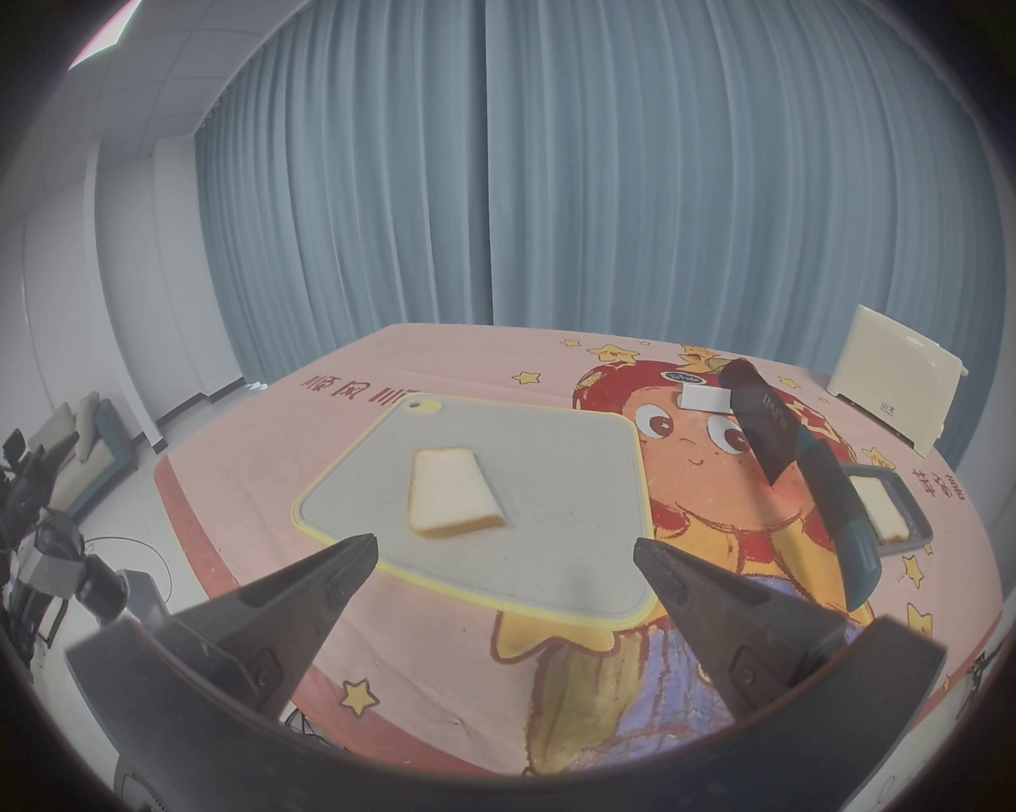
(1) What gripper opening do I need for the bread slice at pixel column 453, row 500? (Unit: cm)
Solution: Around 5.4 cm across.
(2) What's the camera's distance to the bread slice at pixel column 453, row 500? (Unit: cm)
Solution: I'd estimate 17.2 cm.
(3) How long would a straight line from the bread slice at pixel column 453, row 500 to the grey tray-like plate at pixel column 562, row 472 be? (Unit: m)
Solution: My estimate is 0.084 m.
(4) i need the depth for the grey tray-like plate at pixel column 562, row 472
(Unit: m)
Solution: I'd estimate 0.204 m.
